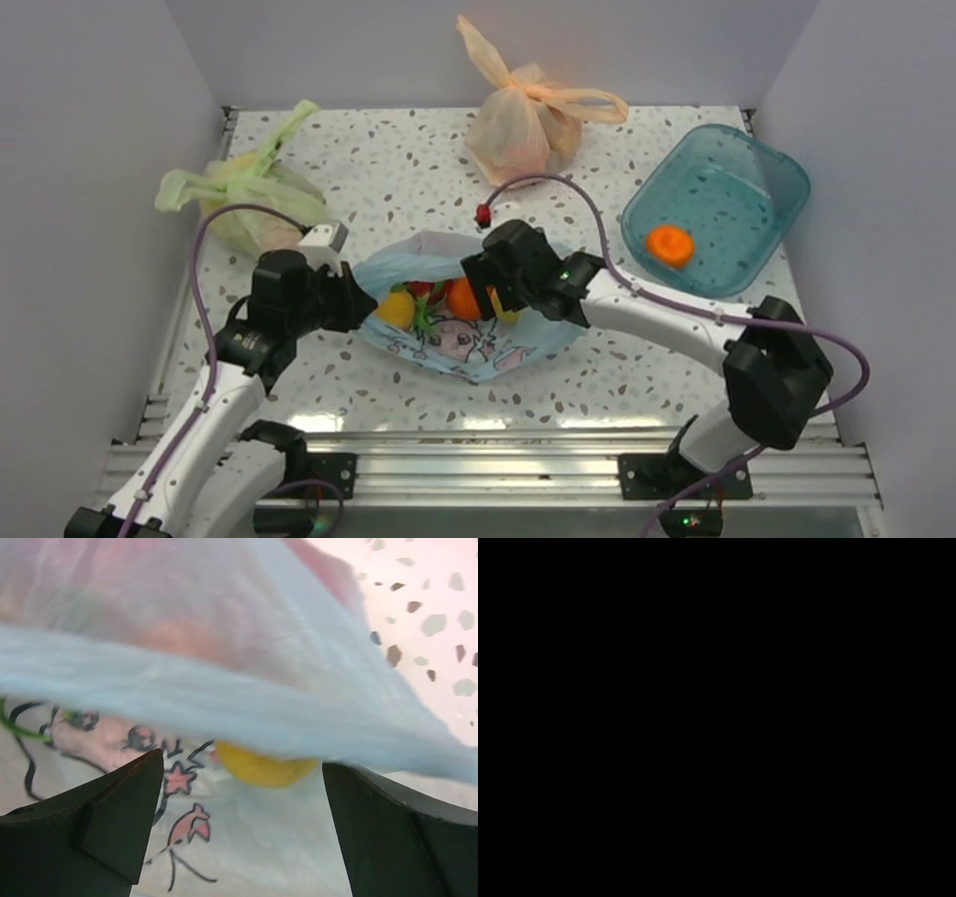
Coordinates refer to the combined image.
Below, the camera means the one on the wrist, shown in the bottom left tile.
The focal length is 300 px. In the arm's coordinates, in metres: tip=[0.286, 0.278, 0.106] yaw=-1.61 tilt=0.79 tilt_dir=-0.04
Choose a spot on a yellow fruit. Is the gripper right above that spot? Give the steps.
Yellow fruit: pixel (265, 766)
Where the gripper would land: (242, 751)
Error right in the image ≈ 0.013 m
Error up in the image ≈ -0.008 m
Image right, in the arm's axes = (cos(yaw), sin(yaw)) = (cos(-1.61), sin(-1.61)) = (-0.039, -0.999)
Image up, in the arm's axes = (-sin(yaw), cos(yaw)) = (0.999, -0.039)
Move = error right × image right + error up × image up = 0.013 × (-0.039, -0.999) + (-0.008) × (0.999, -0.039) = (-0.008, -0.013) m
Target = tip + move = (0.286, 0.278) + (-0.008, -0.013) = (0.278, 0.265) m
Distance to move = √((-0.008)² + (-0.013)²) = 0.015 m
Lined up (within 0.02 m)? 0.015 < 0.02, so yes
